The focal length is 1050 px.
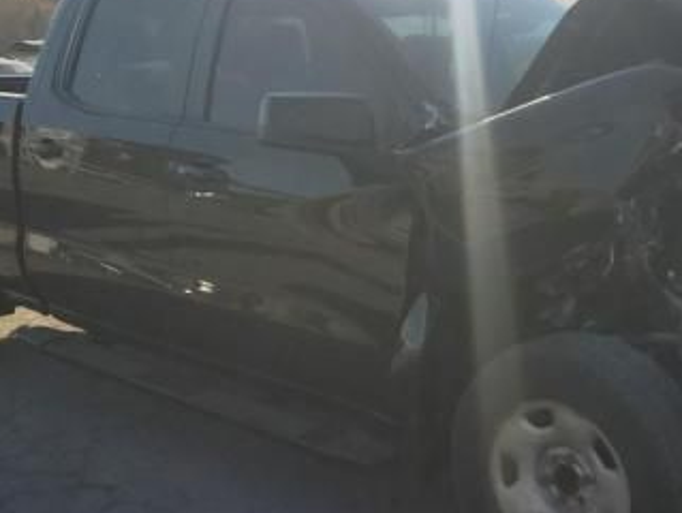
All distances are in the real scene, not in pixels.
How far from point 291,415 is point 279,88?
123 cm

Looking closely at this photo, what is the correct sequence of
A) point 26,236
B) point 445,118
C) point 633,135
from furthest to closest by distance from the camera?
point 26,236 > point 445,118 > point 633,135

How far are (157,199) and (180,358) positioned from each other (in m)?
0.66

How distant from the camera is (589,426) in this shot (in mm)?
2897

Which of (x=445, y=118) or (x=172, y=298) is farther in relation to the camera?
(x=172, y=298)

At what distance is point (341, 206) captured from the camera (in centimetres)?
350

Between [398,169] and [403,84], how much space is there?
1.06 ft

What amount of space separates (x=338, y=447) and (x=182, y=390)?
0.97 meters

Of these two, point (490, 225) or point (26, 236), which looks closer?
point (490, 225)

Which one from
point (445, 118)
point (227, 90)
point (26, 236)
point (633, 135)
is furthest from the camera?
point (26, 236)

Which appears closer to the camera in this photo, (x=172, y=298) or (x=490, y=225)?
(x=490, y=225)

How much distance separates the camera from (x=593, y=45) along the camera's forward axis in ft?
10.4

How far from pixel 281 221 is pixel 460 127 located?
0.72 m

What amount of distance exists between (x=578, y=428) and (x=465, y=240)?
66 cm

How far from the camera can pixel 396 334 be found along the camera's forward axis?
3384 millimetres

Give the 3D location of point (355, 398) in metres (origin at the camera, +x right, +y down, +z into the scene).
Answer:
(0.05, 0.49, 3.62)

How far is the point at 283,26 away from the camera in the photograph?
154 inches

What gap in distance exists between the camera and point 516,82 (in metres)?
3.69

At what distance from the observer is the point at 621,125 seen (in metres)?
2.86

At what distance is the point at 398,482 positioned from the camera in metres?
4.17

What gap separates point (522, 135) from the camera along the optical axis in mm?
2992

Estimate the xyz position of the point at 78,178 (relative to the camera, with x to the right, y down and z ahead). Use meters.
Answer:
(-1.10, -0.33, 4.66)

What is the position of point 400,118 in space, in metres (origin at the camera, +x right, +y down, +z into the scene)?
(0.20, -0.45, 3.44)
